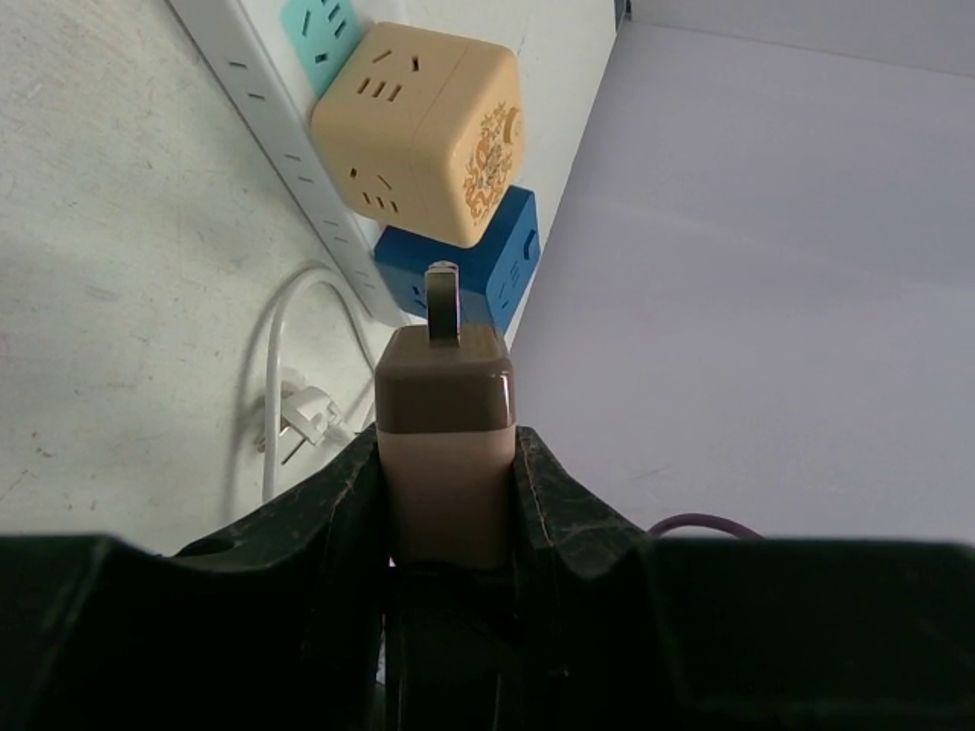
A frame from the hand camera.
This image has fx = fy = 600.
With image rows numbered from the top starting at zero, is the row number of the blue cube located at (x=495, y=267) larger than that of the smooth beige cube located at (x=418, y=133)?
=> yes
If the photo is rotated 90 degrees clockwise, which ends up farther left: the blue cube located at (x=495, y=267) or the smooth beige cube located at (x=418, y=133)?
=> the blue cube
If a robot cleared objects in order of distance from the camera, farthest first, would the blue cube located at (x=495, y=267) be cleared before the brown plug?
=> yes
